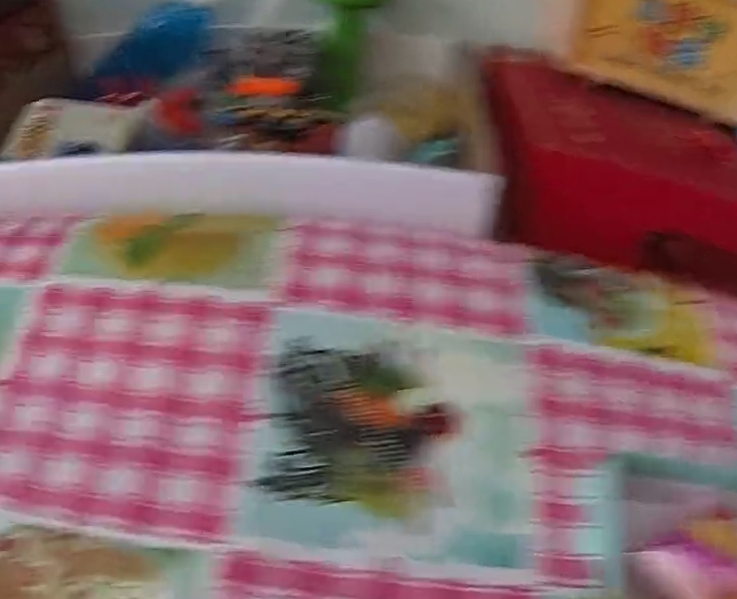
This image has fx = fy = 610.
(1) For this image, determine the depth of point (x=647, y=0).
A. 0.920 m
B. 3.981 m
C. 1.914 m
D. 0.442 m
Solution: D
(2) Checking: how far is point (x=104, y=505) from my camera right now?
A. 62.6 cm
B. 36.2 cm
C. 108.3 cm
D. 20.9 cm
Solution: D
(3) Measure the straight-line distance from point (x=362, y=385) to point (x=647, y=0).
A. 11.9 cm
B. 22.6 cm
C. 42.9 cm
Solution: C
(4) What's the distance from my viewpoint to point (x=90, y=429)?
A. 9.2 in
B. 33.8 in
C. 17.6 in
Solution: A
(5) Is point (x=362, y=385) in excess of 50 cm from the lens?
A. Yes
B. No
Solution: B
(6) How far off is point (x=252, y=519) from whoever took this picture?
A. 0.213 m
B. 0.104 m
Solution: A
